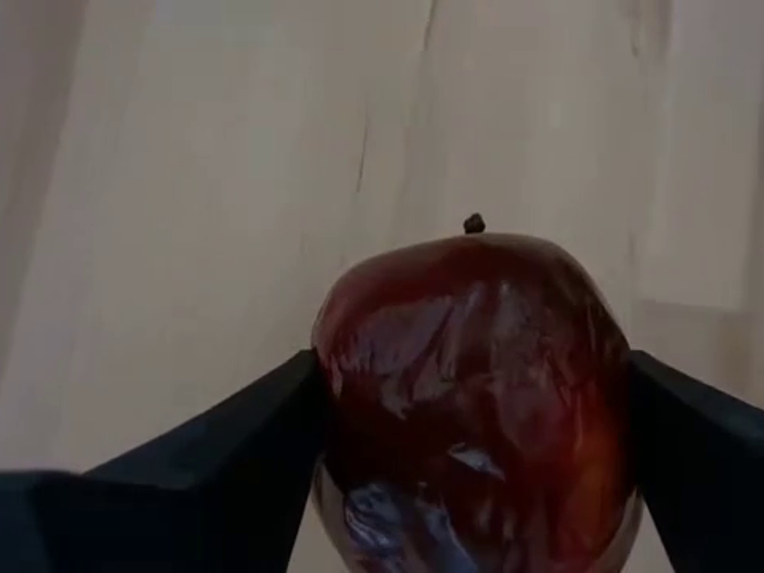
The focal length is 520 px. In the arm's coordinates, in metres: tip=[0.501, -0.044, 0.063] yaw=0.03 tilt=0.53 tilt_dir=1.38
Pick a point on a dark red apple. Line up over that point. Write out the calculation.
Dark red apple: at (475, 398)
Where the gripper would land: (477, 381)
Offset right in the image: about -0.006 m
Offset up in the image: about -0.003 m
Image right, in the arm's axes = (cos(yaw), sin(yaw)) = (cos(0.03), sin(0.03)) = (1.000, 0.030)
Image up, in the arm's axes = (-sin(yaw), cos(yaw)) = (-0.030, 1.000)
Move = offset right * image right + offset up * image up = -0.006 * (1.000, 0.030) + (-0.003) * (-0.030, 1.000) = (-0.006, -0.003) m
Target = tip + move = (0.501, -0.044) + (-0.006, -0.003) = (0.495, -0.047) m
Distance to move = sqrt((-0.006)^2 + (-0.003)^2) = 0.007 m
Lined up before moving (within 0.02 m)? 0.007 < 0.02, so yes
